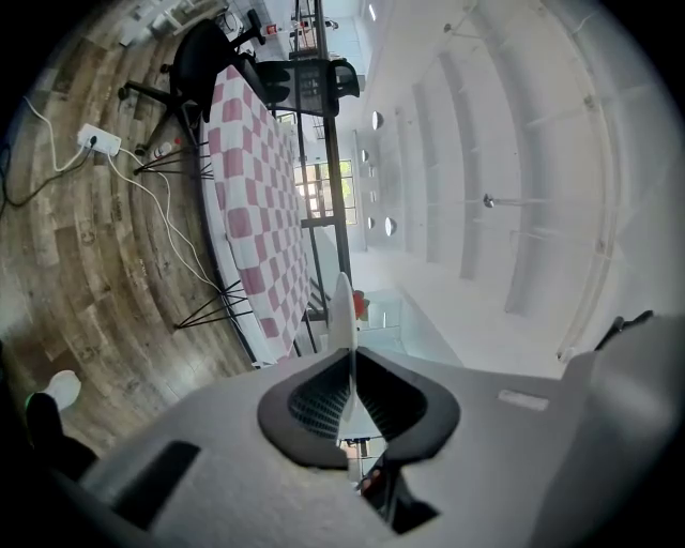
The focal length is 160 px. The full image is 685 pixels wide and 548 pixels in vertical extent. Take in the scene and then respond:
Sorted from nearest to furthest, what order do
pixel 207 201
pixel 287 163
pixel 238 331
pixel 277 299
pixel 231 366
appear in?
pixel 277 299 < pixel 287 163 < pixel 207 201 < pixel 231 366 < pixel 238 331

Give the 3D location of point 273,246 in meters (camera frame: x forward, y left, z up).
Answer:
(0.632, 0.291, 0.109)

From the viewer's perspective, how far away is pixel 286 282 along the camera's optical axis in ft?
2.428

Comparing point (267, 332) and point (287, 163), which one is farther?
point (287, 163)

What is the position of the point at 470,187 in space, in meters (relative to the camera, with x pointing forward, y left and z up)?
(2.953, -2.965, 2.005)

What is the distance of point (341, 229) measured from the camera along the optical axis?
46.18 inches

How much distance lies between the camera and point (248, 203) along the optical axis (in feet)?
1.495

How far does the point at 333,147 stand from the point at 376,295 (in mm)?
4009

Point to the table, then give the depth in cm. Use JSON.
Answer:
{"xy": [252, 214], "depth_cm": 47.4}

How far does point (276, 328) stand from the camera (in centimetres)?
58.1

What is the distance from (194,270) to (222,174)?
94.5 centimetres

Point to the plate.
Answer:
(343, 305)

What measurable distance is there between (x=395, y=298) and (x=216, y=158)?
4.624 m

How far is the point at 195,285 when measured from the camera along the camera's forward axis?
937 millimetres

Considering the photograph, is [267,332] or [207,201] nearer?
[267,332]

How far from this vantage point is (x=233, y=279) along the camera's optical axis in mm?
1253

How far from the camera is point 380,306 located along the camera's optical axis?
4.757 meters

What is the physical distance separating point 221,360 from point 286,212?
4.276 feet

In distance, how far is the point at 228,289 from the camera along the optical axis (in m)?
1.180
